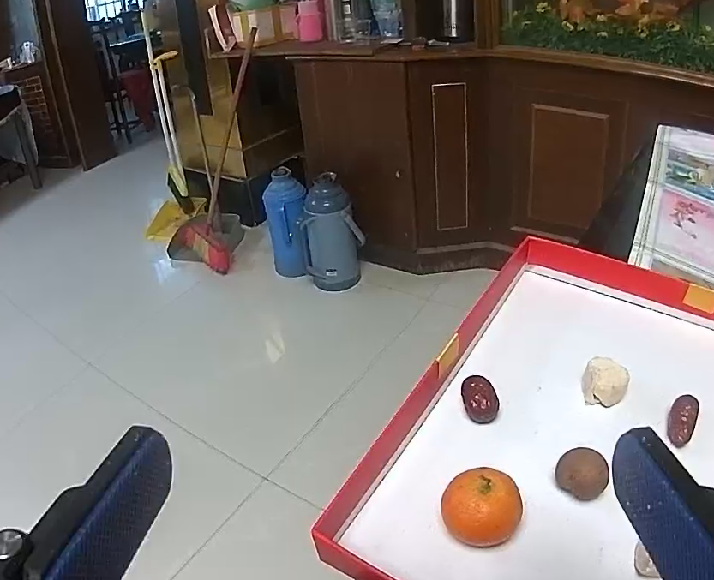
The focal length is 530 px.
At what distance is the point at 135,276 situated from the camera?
75.48 inches

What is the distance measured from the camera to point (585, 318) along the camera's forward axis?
0.32m

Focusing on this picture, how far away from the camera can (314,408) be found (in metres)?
1.30

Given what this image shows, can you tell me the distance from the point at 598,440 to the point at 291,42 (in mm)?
1680

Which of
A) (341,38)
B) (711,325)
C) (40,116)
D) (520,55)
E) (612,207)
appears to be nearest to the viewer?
(711,325)

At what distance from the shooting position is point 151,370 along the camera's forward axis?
4.808 feet

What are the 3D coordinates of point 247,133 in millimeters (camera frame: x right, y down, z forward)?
(-425, -596, 1935)

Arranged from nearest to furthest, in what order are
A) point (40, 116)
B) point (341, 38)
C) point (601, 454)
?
point (601, 454), point (341, 38), point (40, 116)

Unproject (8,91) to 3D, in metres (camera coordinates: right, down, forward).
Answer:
(-2.218, -1.218, 2.624)

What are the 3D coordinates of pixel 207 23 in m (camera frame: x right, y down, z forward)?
(-0.551, -0.947, 1.672)

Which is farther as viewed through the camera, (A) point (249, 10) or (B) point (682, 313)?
(A) point (249, 10)

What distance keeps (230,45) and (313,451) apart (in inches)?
53.48

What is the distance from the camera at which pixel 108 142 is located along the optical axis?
127.00 inches

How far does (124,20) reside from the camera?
11.639 ft

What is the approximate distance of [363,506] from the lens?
0.729 feet

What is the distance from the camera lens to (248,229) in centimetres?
211.1

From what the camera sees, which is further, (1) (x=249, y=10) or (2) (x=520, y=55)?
(1) (x=249, y=10)

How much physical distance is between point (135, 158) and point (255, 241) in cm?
166.0

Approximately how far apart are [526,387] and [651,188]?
0.33 meters

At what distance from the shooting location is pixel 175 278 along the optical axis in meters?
1.87

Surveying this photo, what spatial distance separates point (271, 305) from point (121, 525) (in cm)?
160.0

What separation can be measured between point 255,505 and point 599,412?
98.2cm

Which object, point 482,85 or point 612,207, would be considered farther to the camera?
point 482,85
